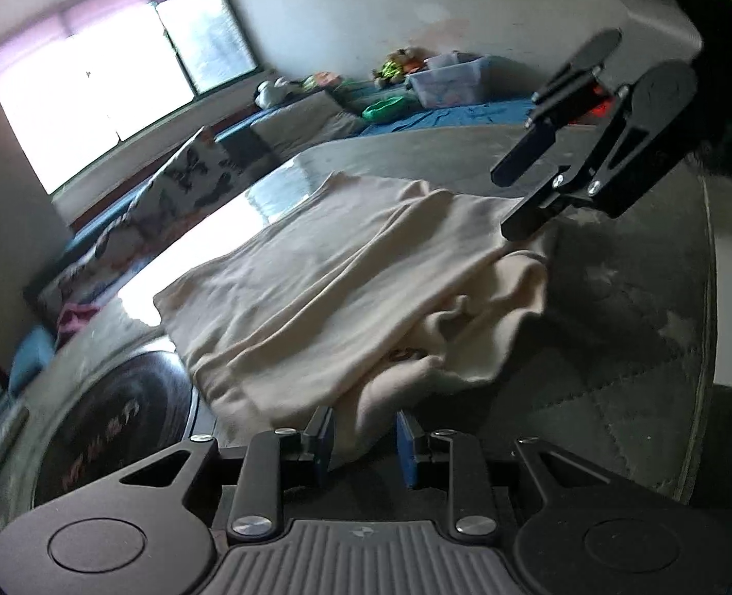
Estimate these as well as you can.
In the actual world, the point at [265, 33] is how far from the point at [396, 369]? A rough figure will do. Spell it out.
Three hundred thirty-nine centimetres.
Quick one: depth of the point at [70, 463]? A rough figure will do. Spell it out.
Twenty-four centimetres.
Looking at this photo, would you say the point at [290, 316] is nearer to the camera than the point at [265, 33]? True or false?
True.
In the actual world, the point at [70, 463] is how far from the point at [417, 105]? A rough figure will do. Spell it out.
Two hundred thirty-two centimetres.
